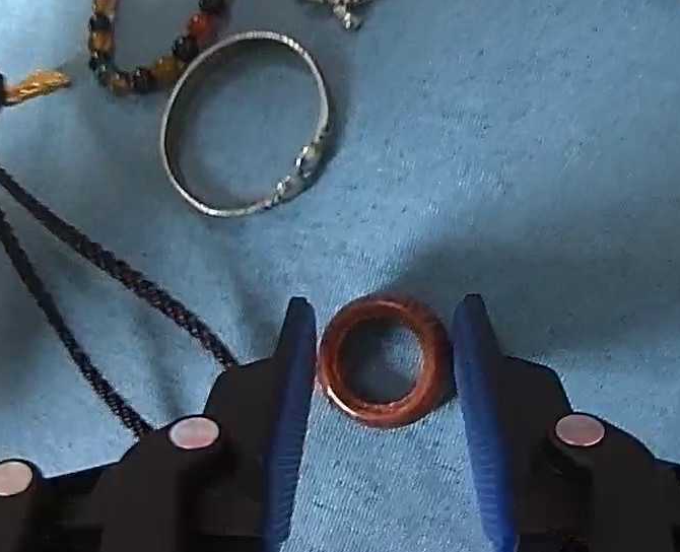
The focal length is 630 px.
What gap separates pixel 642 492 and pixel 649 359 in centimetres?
6.4

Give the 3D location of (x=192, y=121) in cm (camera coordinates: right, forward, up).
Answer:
(-4.1, 16.6, 4.2)

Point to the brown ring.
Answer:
[381,357]

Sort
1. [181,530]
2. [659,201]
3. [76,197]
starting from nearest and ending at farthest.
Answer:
[181,530] → [659,201] → [76,197]

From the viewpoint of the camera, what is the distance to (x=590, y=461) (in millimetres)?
67

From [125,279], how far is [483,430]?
0.116 meters

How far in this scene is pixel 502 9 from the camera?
0.446 feet

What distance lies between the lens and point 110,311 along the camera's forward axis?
170 mm

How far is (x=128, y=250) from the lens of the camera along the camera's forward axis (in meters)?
0.170

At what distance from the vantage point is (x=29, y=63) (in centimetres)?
19.9

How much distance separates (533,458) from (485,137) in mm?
83

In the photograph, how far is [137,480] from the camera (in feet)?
0.225

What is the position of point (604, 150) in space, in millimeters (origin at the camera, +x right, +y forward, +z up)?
(57, 125, 26)

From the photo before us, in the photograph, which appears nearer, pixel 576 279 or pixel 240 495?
pixel 240 495

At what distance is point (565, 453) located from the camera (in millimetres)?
69

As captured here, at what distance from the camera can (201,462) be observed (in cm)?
7.3

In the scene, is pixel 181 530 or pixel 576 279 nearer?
pixel 181 530

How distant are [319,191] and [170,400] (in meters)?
0.067
